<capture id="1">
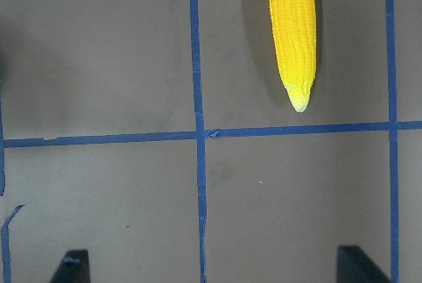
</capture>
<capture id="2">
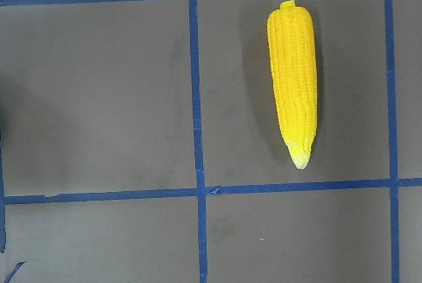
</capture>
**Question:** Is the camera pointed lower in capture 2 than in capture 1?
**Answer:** no

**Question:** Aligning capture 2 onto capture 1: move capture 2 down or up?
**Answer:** up

